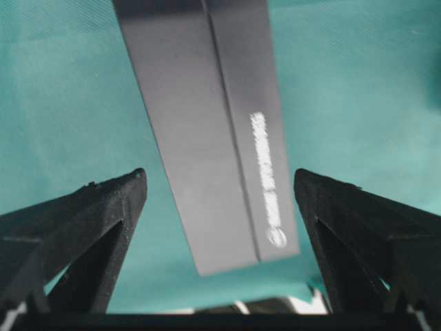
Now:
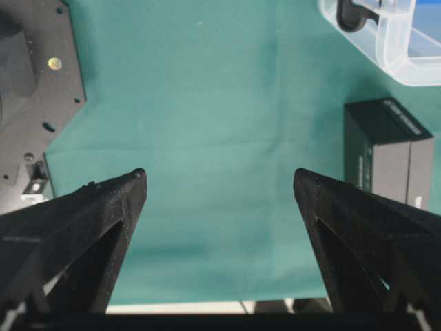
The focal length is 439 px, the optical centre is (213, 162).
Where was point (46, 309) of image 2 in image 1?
on the gripper
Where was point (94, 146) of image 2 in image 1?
out of view
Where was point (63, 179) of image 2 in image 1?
out of view
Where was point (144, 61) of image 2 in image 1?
out of view
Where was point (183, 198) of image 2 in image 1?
out of view
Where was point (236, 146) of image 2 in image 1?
out of view
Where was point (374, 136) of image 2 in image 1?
out of view
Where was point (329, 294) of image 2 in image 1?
on the gripper
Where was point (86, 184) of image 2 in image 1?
on the gripper
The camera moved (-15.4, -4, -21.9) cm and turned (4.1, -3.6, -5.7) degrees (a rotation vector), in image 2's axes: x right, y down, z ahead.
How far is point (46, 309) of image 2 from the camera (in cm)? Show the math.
Same point in image 1: it moves with the camera, so can't triangulate
Estimated depth ≈ 9.6 cm
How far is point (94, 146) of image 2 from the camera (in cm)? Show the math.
Same point in image 1: out of view, so can't triangulate
Estimated depth ≈ 44.9 cm
